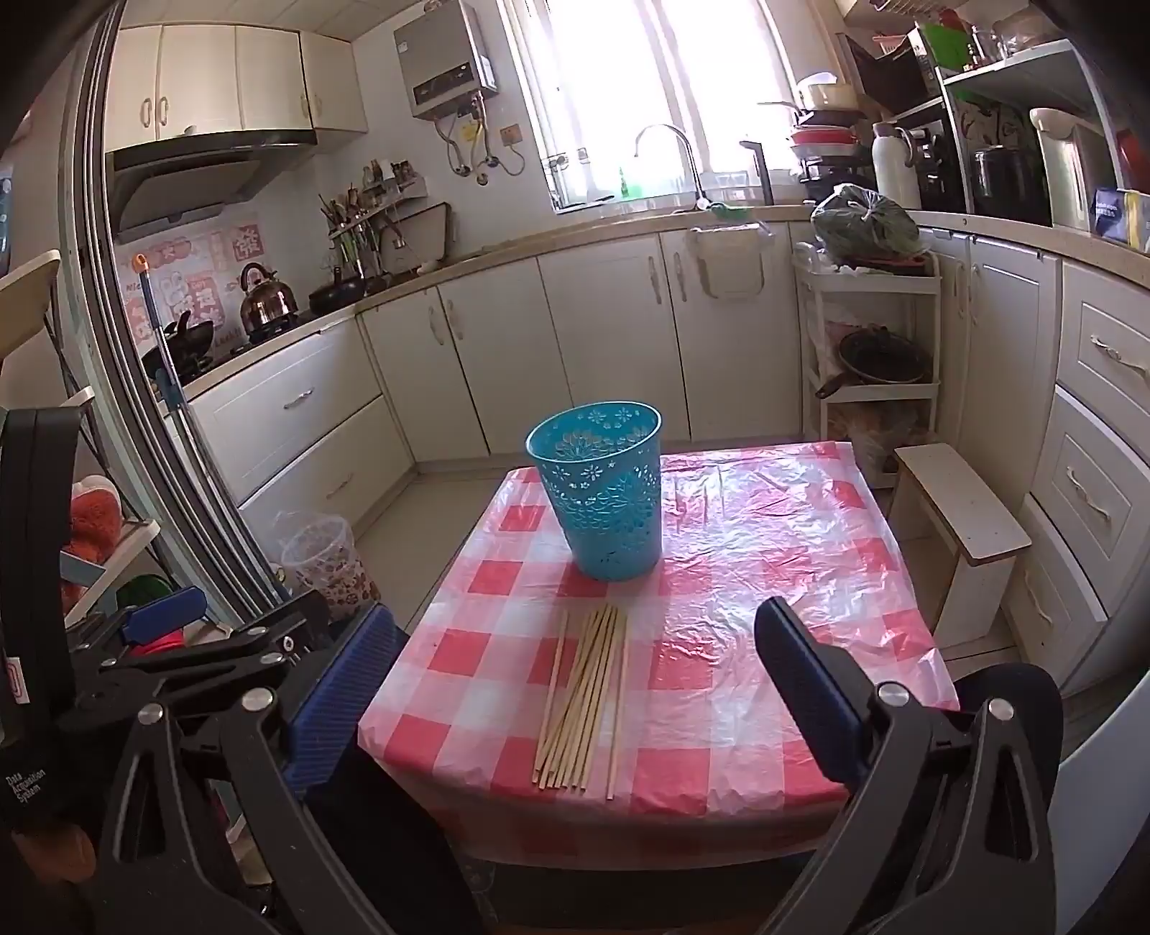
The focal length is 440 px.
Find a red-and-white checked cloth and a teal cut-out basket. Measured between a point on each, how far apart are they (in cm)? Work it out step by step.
Red-and-white checked cloth: at (720, 780), depth ≈ 24.8 cm
Teal cut-out basket: at (604, 517), depth ≈ 41.1 cm
Difference across the image ≈ 19.3 cm
Depth difference = 41.1 − 24.8 = 16.3 cm
Total distance = √(difference across the image² + depth difference²) = √(19.3² + 16.3²) = 25.3 cm
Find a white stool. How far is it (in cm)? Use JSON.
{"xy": [940, 531], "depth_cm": 61.0}
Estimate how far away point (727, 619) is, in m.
0.382
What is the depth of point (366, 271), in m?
1.693
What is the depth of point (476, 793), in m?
0.283
